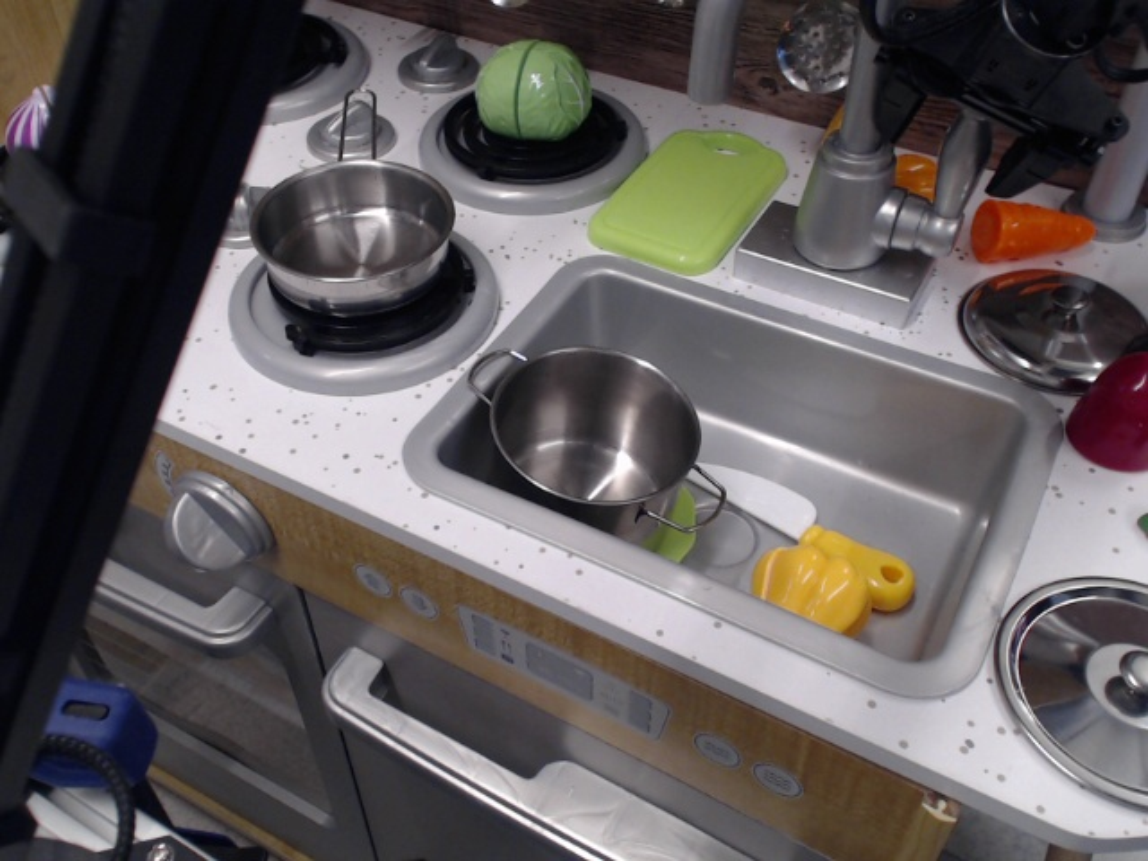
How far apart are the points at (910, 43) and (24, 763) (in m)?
0.416
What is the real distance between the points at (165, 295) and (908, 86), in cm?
38.2
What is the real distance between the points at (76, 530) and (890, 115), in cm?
41.3
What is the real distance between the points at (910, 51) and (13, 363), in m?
0.398
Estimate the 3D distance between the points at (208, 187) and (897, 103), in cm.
38.7
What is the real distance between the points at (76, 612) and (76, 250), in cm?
6.4
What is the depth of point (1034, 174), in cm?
47.0
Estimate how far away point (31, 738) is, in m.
0.184
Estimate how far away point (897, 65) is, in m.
0.455
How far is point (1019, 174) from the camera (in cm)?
47.6
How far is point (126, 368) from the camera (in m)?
0.159
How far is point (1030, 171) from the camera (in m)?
0.469
